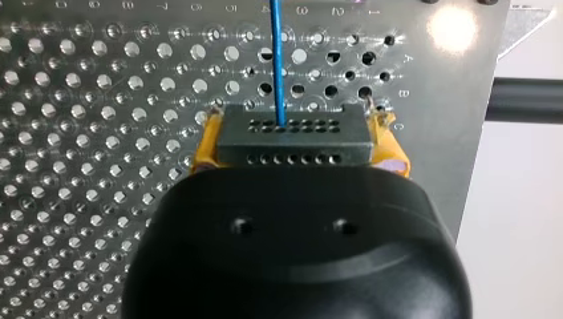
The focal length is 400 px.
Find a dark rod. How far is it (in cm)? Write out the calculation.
Position in the image: (526, 99)
Edge pixels: (524, 121), (526, 78)
Size in pixels = sqrt((526 - 524)^2 + (121 - 78)^2) = 43 px
True size: about 2.8 cm
Distance from the camera = focal length * true size / size in pixels = 400 * 2.8 / 43 = 26.0 cm
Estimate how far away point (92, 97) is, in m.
0.25
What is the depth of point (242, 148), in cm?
11.1
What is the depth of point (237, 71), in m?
0.24
